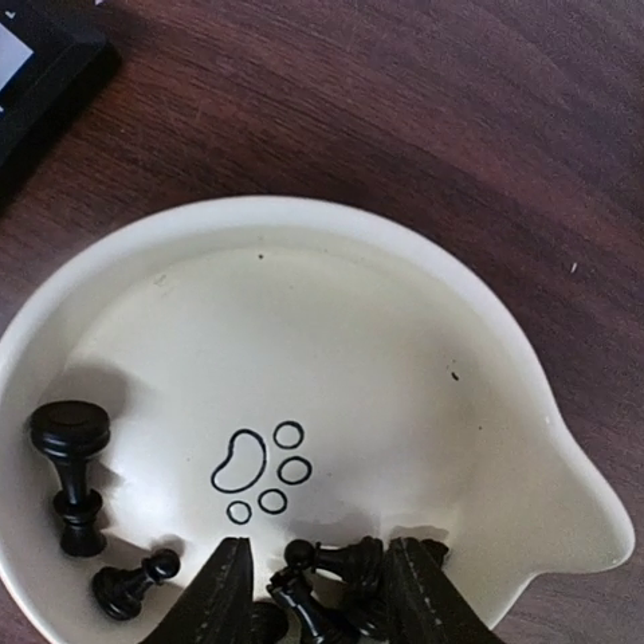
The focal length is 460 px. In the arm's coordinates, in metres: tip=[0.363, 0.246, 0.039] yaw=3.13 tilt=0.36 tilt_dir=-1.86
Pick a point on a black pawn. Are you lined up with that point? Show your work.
Black pawn: at (69, 428)
Where the gripper would land: (312, 525)
Error right in the image ≈ -0.053 m
Error up in the image ≈ 0.032 m
Image right, in the arm's axes = (cos(yaw), sin(yaw)) = (cos(3.13), sin(3.13)) = (-1.000, 0.012)
Image up, in the arm's axes = (-sin(yaw), cos(yaw)) = (-0.012, -1.000)
Move = error right × image right + error up × image up = -0.053 × (-1.000, 0.012) + 0.032 × (-0.012, -1.000) = (0.053, -0.033) m
Target = tip + move = (0.363, 0.246) + (0.053, -0.033) = (0.416, 0.213) m
Length of the move = √(0.053² + (-0.033)²) = 0.062 m
Lined up (within 0.02 m)? 0.062 ≥ 0.02, so no
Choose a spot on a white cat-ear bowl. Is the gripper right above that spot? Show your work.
White cat-ear bowl: at (303, 322)
Where the gripper would land: (312, 525)
Error right in the image ≈ -0.002 m
Error up in the image ≈ 0.053 m
Image right, in the arm's axes = (cos(yaw), sin(yaw)) = (cos(3.13), sin(3.13)) = (-1.000, 0.012)
Image up, in the arm's axes = (-sin(yaw), cos(yaw)) = (-0.012, -1.000)
Move = error right × image right + error up × image up = -0.002 × (-1.000, 0.012) + 0.053 × (-0.012, -1.000) = (0.001, -0.053) m
Target = tip + move = (0.363, 0.246) + (0.001, -0.053) = (0.364, 0.193) m
Length of the move = √(0.001² + (-0.053)²) = 0.053 m
Lined up (within 0.02 m)? 0.053 ≥ 0.02, so no
